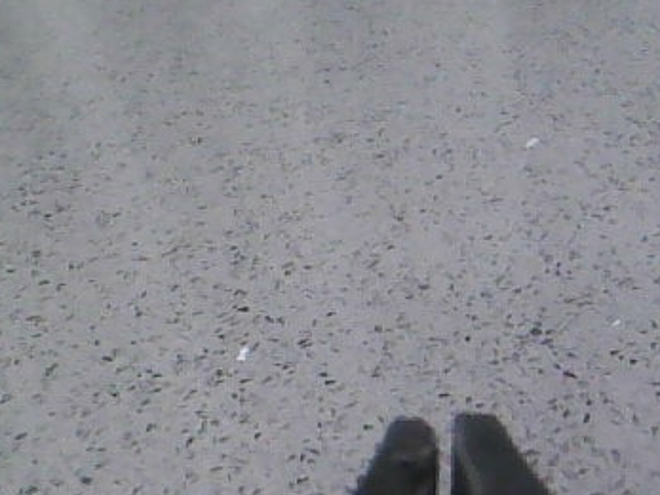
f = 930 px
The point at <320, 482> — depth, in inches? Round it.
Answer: 8
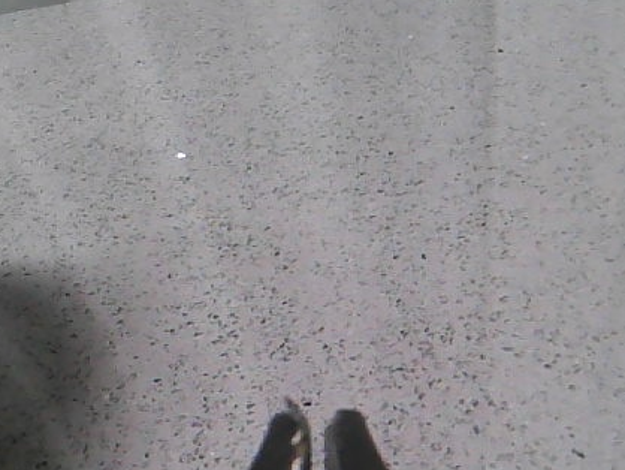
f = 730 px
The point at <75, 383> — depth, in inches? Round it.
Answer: 11
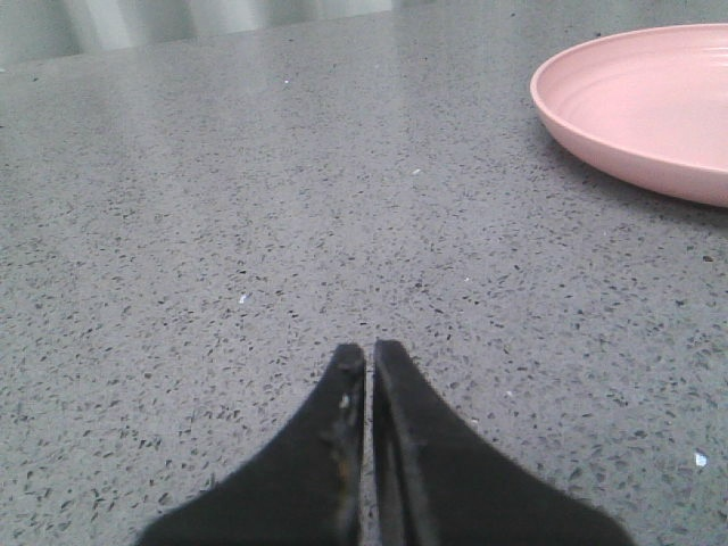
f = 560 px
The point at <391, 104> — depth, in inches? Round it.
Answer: 15
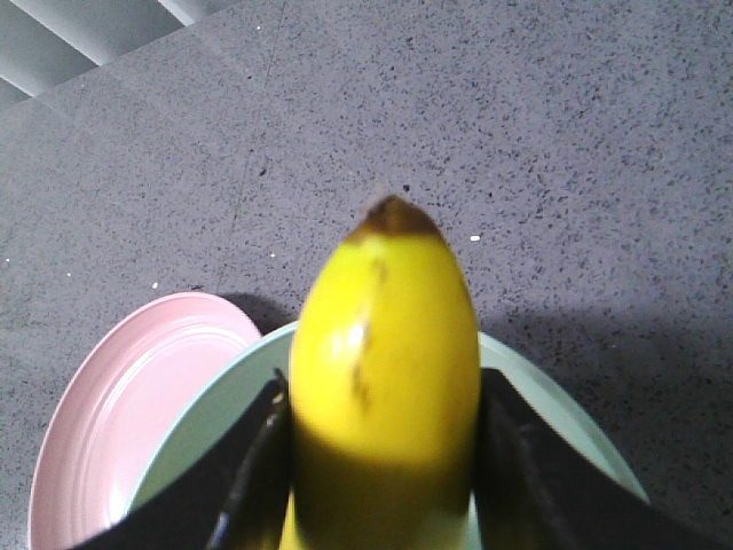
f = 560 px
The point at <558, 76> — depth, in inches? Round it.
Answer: 12
